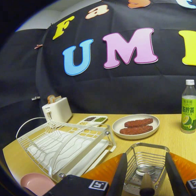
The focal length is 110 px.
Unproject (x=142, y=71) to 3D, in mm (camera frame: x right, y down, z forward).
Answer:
(245, -183, 593)

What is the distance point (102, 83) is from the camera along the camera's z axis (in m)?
0.75

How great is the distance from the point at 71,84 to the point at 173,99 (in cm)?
77.0

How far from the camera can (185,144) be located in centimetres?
22.2

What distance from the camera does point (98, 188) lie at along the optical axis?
0.06m

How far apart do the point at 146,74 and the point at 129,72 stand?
0.10 m

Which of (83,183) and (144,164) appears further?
(144,164)

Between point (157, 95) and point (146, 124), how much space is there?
255 millimetres

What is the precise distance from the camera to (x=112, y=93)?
719 millimetres

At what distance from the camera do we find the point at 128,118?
1.659 ft

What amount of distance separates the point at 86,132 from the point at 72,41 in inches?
33.21

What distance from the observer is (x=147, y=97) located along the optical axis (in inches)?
23.82

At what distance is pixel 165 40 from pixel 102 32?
1.459 ft

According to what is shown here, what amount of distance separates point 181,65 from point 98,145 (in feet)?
2.04

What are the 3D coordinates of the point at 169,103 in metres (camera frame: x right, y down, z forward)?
(0.408, 0.033, 0.541)

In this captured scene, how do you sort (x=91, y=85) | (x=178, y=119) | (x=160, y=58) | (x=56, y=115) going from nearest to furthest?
(x=178, y=119)
(x=160, y=58)
(x=56, y=115)
(x=91, y=85)

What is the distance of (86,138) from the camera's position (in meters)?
0.44

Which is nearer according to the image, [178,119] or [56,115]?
[178,119]

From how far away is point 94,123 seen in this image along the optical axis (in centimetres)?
55.4

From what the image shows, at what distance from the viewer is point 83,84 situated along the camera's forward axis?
2.739 feet

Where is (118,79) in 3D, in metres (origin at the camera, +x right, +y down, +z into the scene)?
(0.124, -0.129, 0.679)

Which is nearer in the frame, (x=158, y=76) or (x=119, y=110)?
(x=158, y=76)

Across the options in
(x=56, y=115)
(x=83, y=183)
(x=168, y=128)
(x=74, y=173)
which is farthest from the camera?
(x=56, y=115)
